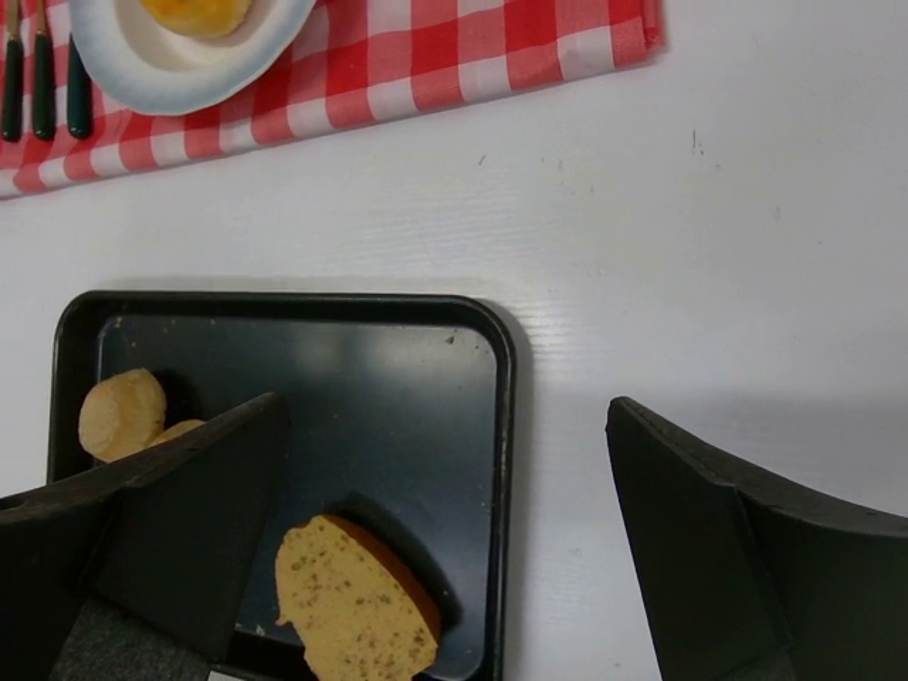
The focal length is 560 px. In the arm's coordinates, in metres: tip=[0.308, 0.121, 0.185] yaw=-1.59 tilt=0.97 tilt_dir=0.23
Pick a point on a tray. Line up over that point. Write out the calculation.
Tray: pixel (395, 383)
Going straight down, the gripper lands at: (561, 388)
Error right in the image ≈ -0.100 m
Error up in the image ≈ 0.002 m
Image right, in the arm's axes = (cos(yaw), sin(yaw)) = (cos(-1.59), sin(-1.59)) = (-0.019, -1.000)
Image up, in the arm's axes = (-sin(yaw), cos(yaw)) = (1.000, -0.019)
Move = error right × image right + error up × image up = -0.100 × (-0.019, -1.000) + 0.002 × (1.000, -0.019) = (0.004, 0.100) m
Target = tip + move = (0.308, 0.121) + (0.004, 0.100) = (0.312, 0.221) m
Length of the move = √(0.004² + 0.100²) = 0.100 m
Already lined up (within 0.02 m)? 0.100 ≥ 0.02, so no
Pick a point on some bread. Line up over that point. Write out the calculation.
Bread: pixel (366, 623)
Going straight down, the gripper lands at: (561, 388)
Error right in the image ≈ -0.106 m
Error up in the image ≈ -0.134 m
Image right, in the arm's axes = (cos(yaw), sin(yaw)) = (cos(-1.59), sin(-1.59)) = (-0.019, -1.000)
Image up, in the arm's axes = (-sin(yaw), cos(yaw)) = (1.000, -0.019)
Move = error right × image right + error up × image up = -0.106 × (-0.019, -1.000) + (-0.134) × (1.000, -0.019) = (-0.132, 0.109) m
Target = tip + move = (0.308, 0.121) + (-0.132, 0.109) = (0.176, 0.230) m
Length of the move = √((-0.132)² + 0.109²) = 0.171 m
Already lined up (within 0.02 m)? 0.171 ≥ 0.02, so no
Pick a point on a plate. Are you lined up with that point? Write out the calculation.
Plate: pixel (159, 71)
Going straight down, the gripper lands at: (561, 388)
Error right in the image ≈ -0.252 m
Error up in the image ≈ 0.203 m
Image right, in the arm's axes = (cos(yaw), sin(yaw)) = (cos(-1.59), sin(-1.59)) = (-0.019, -1.000)
Image up, in the arm's axes = (-sin(yaw), cos(yaw)) = (1.000, -0.019)
Move = error right × image right + error up × image up = -0.252 × (-0.019, -1.000) + 0.203 × (1.000, -0.019) = (0.208, 0.248) m
Target = tip + move = (0.308, 0.121) + (0.208, 0.248) = (0.516, 0.369) m
Length of the move = √(0.208² + 0.248²) = 0.324 m
Lined up (within 0.02 m)? 0.324 ≥ 0.02, so no
